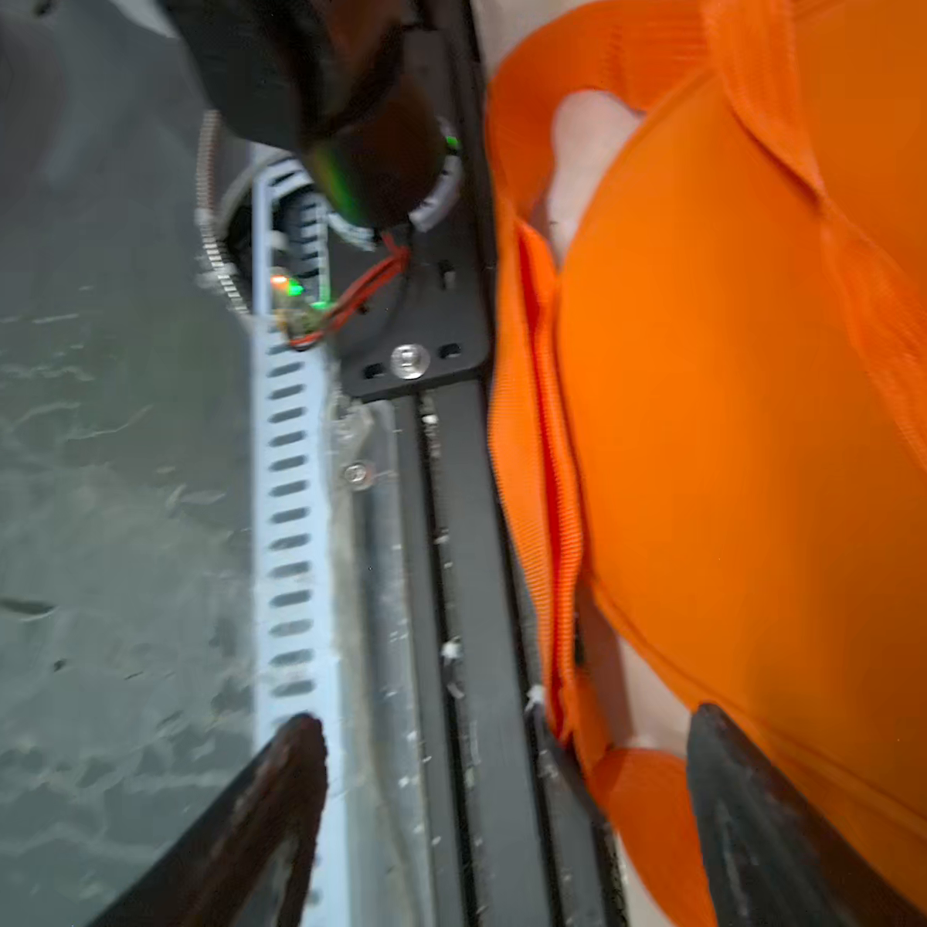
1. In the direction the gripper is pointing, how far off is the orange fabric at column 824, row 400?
9.7 centimeters
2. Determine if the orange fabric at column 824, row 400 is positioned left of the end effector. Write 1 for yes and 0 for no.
0
